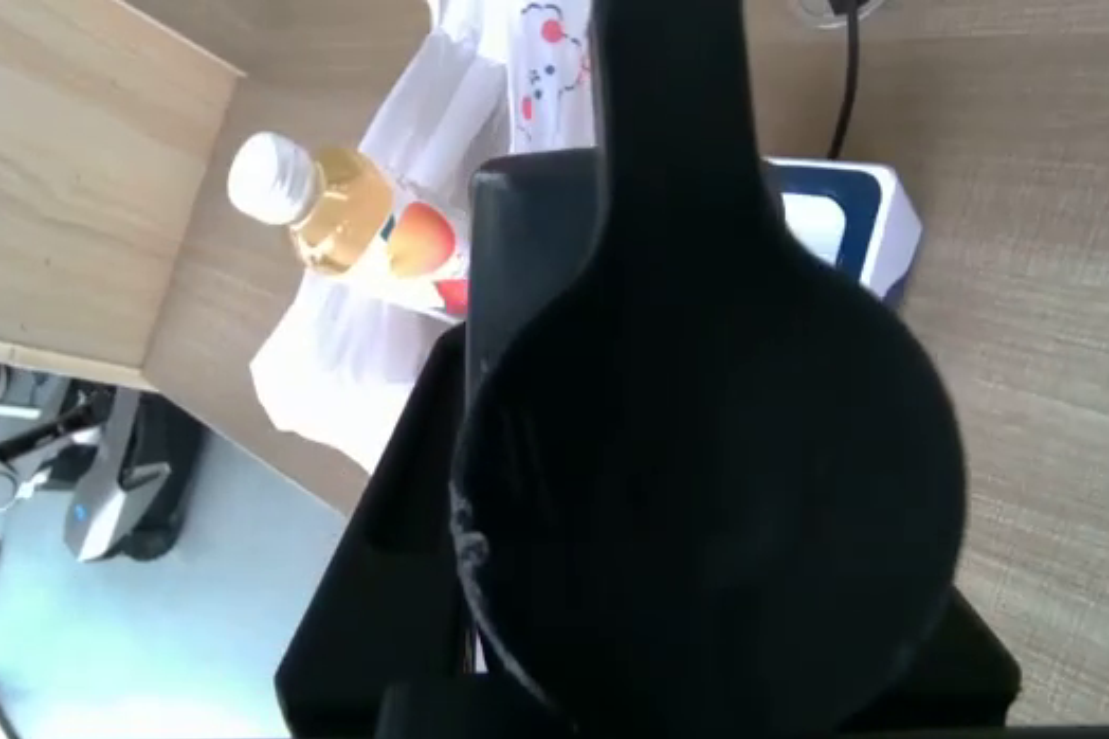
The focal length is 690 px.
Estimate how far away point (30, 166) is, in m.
0.60
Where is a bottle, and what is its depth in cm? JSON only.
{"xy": [373, 233], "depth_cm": 35.1}
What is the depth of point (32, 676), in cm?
205.7
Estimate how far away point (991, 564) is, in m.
0.28
